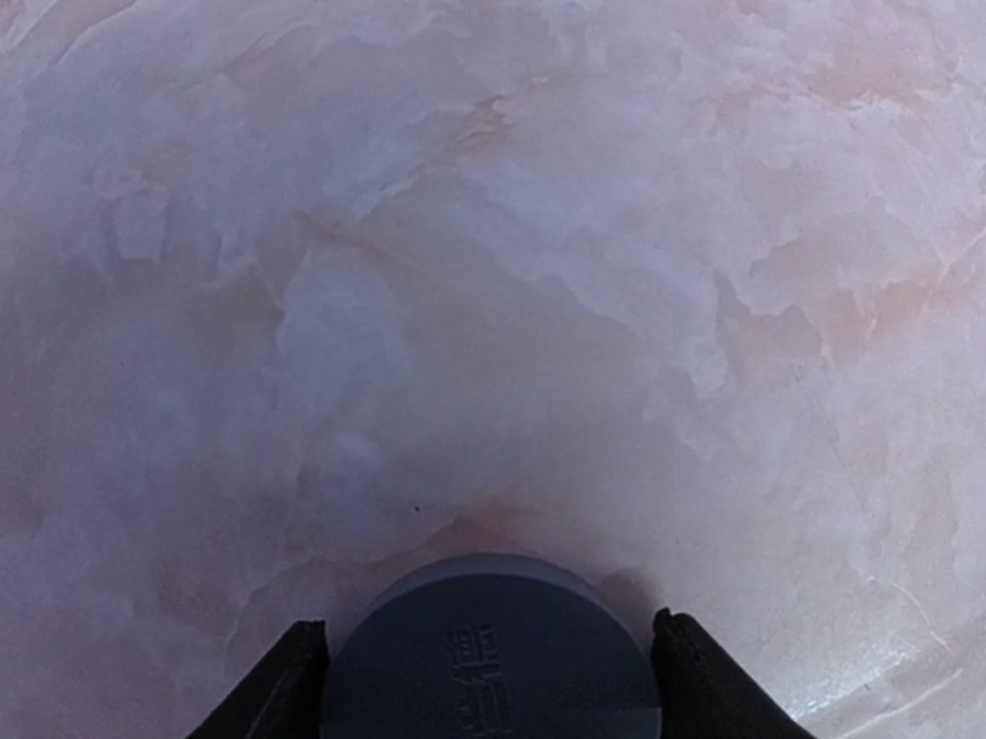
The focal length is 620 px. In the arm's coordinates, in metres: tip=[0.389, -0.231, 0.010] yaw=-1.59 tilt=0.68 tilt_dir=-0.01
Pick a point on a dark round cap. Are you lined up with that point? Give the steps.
Dark round cap: at (488, 657)
Where the gripper would land if lowered vertically: (492, 649)
Error right in the picture ≈ 0.000 m
Error up in the picture ≈ 0.003 m
Picture right, in the arm's axes = (cos(yaw), sin(yaw)) = (cos(-1.59), sin(-1.59)) = (-0.019, -1.000)
Picture up, in the arm's axes = (-sin(yaw), cos(yaw)) = (1.000, -0.019)
Move = error right × picture right + error up × picture up = 0.000 × (-0.019, -1.000) + 0.003 × (1.000, -0.019) = (0.003, 0.000) m
Goal = tip + move = (0.389, -0.231) + (0.003, 0.000) = (0.392, -0.231) m
Length of the move = √(0.003² + 0.000²) = 0.003 m
Lined up (within 0.02 m)? 0.003 < 0.02, so yes
